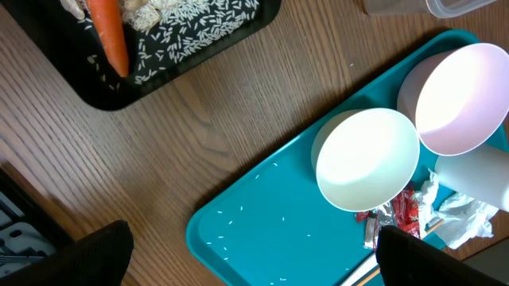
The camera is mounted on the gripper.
**If the robot grabbed at the view's centre and missed the carrot at <114, 52>, which way should the next attempt move, left or right? Answer in JSON.**
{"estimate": "left"}

**Left or right: which direction should I push the carrot at <114, 52> to widen its gap from the photo's centre line? Answer in JSON.**
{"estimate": "left"}

**Turn this picture through a full turn: is the black tray at <67, 44> then on the right or left of it? Answer in JSON.**
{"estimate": "left"}

**Mirror this picture across its horizontal midline: is the black tray at <67, 44> now left or right of centre? Answer in JSON.**
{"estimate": "left"}

